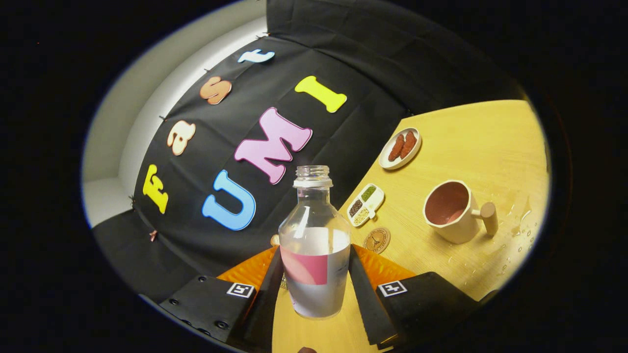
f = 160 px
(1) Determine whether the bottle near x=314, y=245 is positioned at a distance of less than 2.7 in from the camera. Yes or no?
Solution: no
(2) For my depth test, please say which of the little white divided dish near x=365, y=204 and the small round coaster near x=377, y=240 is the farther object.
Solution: the little white divided dish
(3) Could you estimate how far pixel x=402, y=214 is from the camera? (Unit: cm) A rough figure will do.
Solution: 39 cm
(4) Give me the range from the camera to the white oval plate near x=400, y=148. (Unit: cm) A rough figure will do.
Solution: 57 cm
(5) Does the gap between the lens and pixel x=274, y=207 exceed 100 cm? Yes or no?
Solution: no
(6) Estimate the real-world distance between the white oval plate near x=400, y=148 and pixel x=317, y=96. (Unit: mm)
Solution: 549 mm
